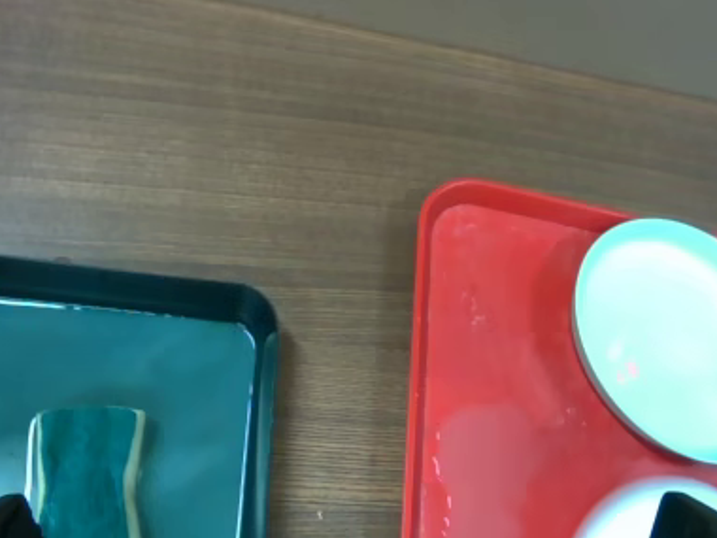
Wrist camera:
> For a narrow frame that holds only half the photo, left or right, which half should go in so the turquoise plate at (687, 340) is excluded?
Left.
> Suppose the arm on whichever side of the frame is closer handles the green sponge. Is that the left-side arm?
Yes.
> For someone standing behind the camera and looking the same way, is the green sponge to their left or right?
Left.
